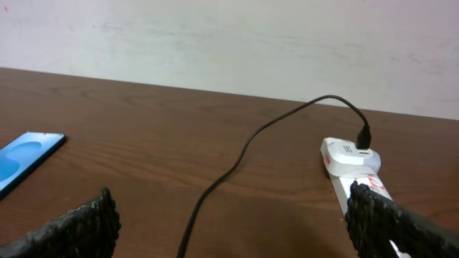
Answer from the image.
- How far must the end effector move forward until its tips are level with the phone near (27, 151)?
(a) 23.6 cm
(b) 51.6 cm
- a
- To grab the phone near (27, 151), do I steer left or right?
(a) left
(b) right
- a
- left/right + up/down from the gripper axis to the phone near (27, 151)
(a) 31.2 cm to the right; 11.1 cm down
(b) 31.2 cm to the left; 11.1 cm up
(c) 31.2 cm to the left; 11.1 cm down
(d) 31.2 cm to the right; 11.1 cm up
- c
